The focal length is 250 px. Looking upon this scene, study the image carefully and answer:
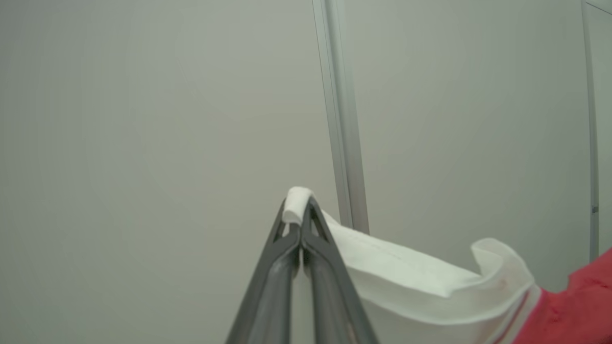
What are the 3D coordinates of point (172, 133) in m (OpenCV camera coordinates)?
(-0.207, -0.059, 0.386)

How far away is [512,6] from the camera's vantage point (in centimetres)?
56.0

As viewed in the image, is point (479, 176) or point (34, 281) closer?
point (34, 281)

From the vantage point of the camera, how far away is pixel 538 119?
0.609 m

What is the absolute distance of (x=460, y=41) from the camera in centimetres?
53.3

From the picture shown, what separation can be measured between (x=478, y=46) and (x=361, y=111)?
0.324m

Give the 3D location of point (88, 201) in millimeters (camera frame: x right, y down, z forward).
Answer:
(-319, 43, 351)

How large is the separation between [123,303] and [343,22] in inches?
24.00

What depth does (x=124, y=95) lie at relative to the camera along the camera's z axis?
0.363m

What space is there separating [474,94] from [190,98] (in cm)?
57.4

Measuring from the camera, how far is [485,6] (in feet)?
1.776

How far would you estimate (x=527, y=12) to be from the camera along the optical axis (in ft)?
1.880

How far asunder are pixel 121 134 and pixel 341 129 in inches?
14.18

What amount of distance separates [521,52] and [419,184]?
418 millimetres

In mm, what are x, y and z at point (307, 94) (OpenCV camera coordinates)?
(2, -144, 471)

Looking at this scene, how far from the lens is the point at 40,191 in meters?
0.326

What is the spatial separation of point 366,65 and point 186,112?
13.30 inches

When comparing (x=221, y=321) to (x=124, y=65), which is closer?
(x=124, y=65)

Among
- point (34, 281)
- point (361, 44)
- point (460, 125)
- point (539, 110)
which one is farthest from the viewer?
point (539, 110)

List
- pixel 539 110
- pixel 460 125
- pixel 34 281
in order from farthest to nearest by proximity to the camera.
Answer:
pixel 539 110 → pixel 460 125 → pixel 34 281

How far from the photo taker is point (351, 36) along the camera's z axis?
1.572 ft

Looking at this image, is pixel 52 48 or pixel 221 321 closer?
pixel 52 48

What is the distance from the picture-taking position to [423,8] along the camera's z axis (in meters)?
0.508
